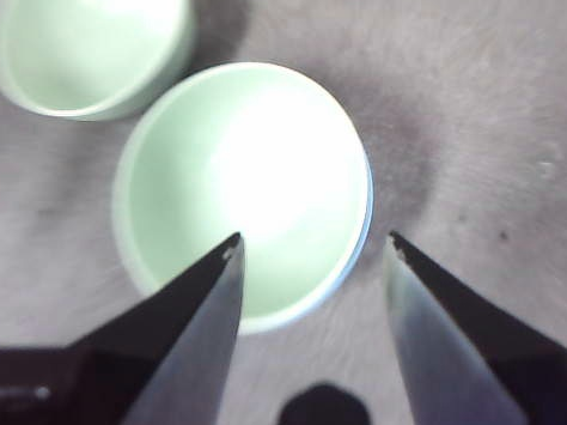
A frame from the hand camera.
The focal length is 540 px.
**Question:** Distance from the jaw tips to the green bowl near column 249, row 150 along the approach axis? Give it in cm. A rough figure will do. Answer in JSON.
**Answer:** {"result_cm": 20}

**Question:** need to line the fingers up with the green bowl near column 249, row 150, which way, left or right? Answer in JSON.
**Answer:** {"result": "left"}

